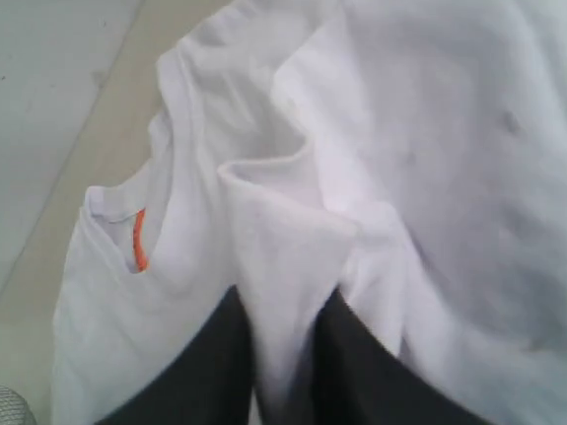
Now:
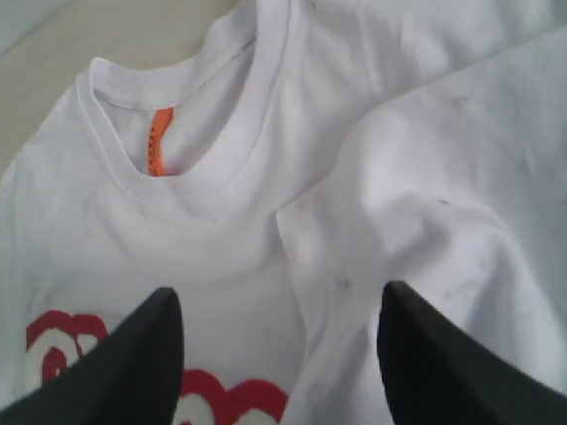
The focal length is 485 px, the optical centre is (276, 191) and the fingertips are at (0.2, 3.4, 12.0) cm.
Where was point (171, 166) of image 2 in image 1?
[150, 257]
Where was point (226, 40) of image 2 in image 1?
[160, 134]
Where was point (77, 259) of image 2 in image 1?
[108, 373]
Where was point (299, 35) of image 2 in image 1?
[198, 108]
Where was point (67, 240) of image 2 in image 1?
[100, 357]
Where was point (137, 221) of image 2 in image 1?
[139, 319]
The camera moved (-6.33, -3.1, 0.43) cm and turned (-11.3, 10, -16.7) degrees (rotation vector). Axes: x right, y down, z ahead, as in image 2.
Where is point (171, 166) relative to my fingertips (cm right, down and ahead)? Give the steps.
In image 1: (150, 257)
Lens distortion: small
With the camera's turn undone = (150, 257) rotated by (11.3, -10, 16.7) degrees = (55, 109)
Parallax in x = 55 - 171 = -116 px
Pixels from centre = 55 - 276 = -221 px
Depth = (focal length · move right - pixels from centre · move ahead) / parallax = (485 · (-6.33) - (-221) · 0.43) / (-116) = (-3070.05 - (-95.03)) / (-116) = -2975.02 / (-116) = 25.6 cm
Right of the camera = (x - centre x) · depth / focal length = (171 - 276) · 25.6 / 485 = -5.5 cm
Down from the camera = (y - centre y) · depth / focal length = (166 - 191) · 25.6 / 485 = -1.3 cm
Offset = (right, down, depth) - fingertips = (-5.5, -1.3, 25.6) - (0.2, 3.4, 12.0) = (-5.7, -4.7, 13.6) cm
If I closed now, would that point be between the fingertips? no
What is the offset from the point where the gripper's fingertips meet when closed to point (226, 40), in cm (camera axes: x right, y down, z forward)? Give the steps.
In image 1: (160, 134)
Lens distortion: small
With the camera's turn undone = (160, 134) rotated by (11.3, -10, 16.7) degrees = (97, -20)
Parallax in x = 97 - 226 = -129 px
Pixels from centre = 97 - 276 = -179 px
Depth = (focal length · move right - pixels from centre · move ahead) / parallax = (485 · (-6.33) - (-179) · 0.43) / (-129) = (-3070.05 - (-76.97)) / (-129) = -2993.08 / (-129) = 23.2 cm
Right of the camera = (x - centre x) · depth / focal length = (226 - 276) · 23.2 / 485 = -2.4 cm
Down from the camera = (y - centre y) · depth / focal length = (40 - 191) · 23.2 / 485 = -7.2 cm
Offset = (right, down, depth) - fingertips = (-2.4, -7.2, 23.2) - (0.2, 3.4, 12.0) = (-2.6, -10.6, 11.2) cm
If I closed now, would that point be between the fingertips? no
